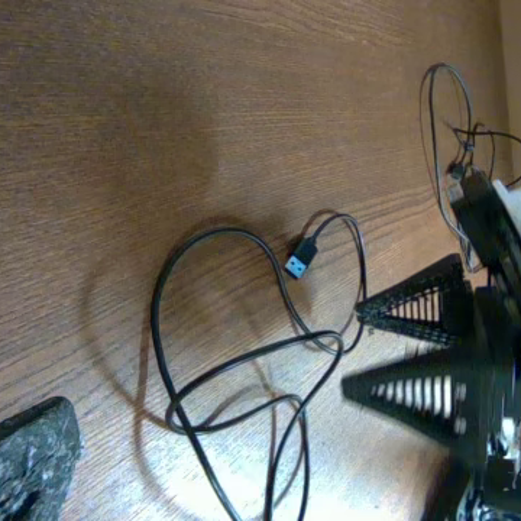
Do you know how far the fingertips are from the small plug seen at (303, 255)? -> 22.4 centimeters
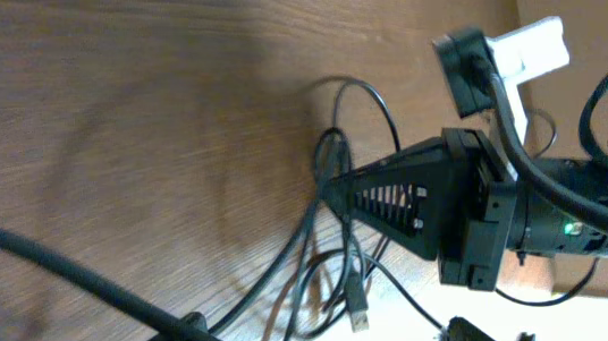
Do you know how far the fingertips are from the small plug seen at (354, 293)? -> 16.2 centimeters
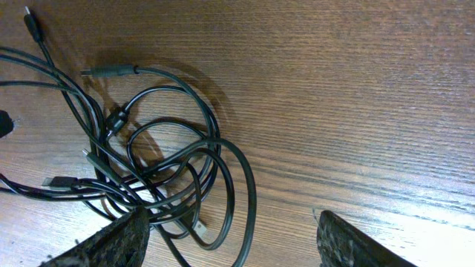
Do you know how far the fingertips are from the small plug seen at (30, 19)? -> 23.7 centimeters
